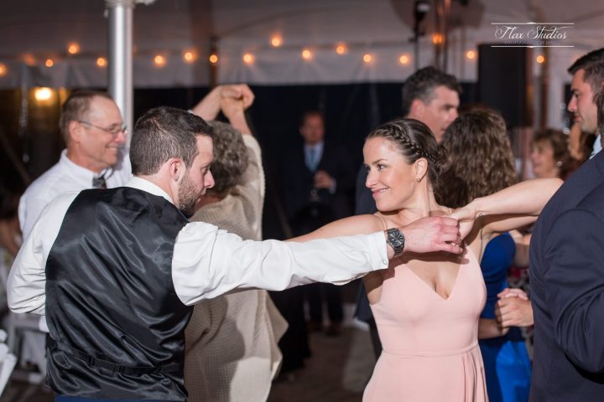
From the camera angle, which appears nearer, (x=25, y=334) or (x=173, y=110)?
(x=173, y=110)

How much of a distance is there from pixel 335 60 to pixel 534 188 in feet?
14.1

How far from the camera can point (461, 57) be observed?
5.99 metres

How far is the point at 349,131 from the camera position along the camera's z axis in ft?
21.5

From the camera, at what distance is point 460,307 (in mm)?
2096

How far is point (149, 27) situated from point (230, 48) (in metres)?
0.72

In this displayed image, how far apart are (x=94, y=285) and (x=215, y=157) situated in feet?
2.93

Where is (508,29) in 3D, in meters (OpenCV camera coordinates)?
(0.92, -0.76, 3.21)

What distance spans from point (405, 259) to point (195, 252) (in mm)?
674

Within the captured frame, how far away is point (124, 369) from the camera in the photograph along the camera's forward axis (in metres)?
1.77

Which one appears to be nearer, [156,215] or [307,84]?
[156,215]

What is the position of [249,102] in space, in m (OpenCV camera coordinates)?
(-0.23, -0.43, 3.16)

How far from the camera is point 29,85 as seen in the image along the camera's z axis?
635 centimetres

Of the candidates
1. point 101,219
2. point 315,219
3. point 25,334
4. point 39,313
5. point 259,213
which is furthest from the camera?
point 315,219

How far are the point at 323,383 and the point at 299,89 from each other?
2860 millimetres

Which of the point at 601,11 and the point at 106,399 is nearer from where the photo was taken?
the point at 106,399

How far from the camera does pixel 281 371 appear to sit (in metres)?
4.78

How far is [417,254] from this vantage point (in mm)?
2135

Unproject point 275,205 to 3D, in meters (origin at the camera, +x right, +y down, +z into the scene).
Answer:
(-0.24, 0.04, 6.43)

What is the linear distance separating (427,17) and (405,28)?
224 mm

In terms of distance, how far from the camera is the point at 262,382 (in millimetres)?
2598

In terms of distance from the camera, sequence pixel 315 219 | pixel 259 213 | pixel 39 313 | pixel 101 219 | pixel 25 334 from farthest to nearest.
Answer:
1. pixel 315 219
2. pixel 25 334
3. pixel 259 213
4. pixel 39 313
5. pixel 101 219

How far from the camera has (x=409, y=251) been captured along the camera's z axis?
198 centimetres
